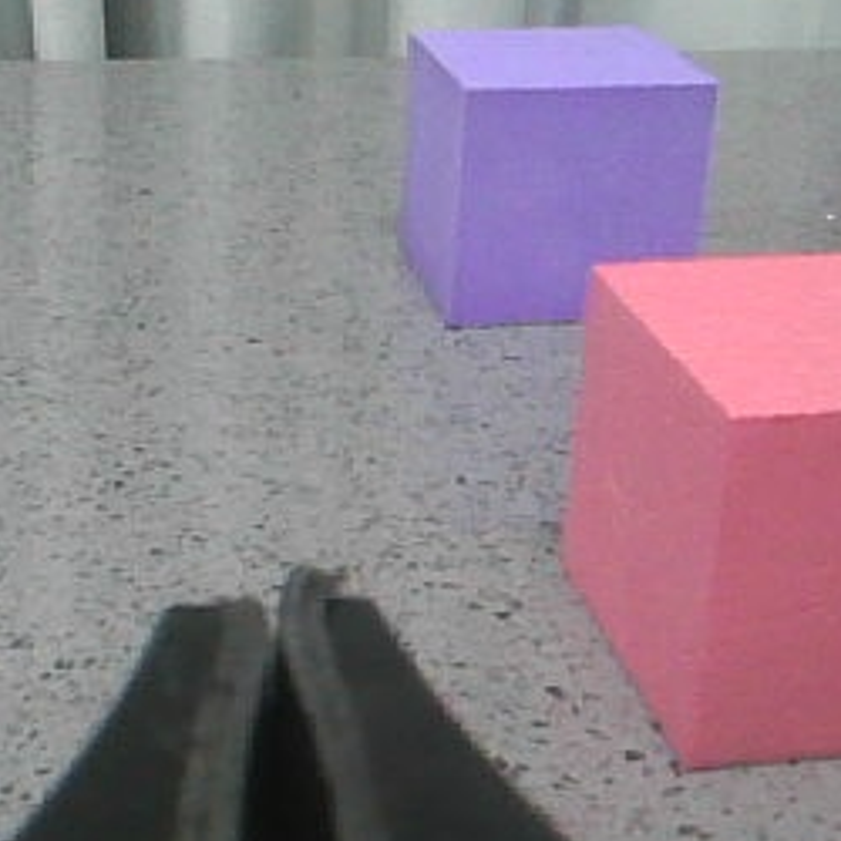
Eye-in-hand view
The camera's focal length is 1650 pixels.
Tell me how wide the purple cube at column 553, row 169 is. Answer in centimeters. 7.8 centimeters
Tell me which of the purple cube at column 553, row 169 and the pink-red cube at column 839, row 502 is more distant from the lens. the purple cube
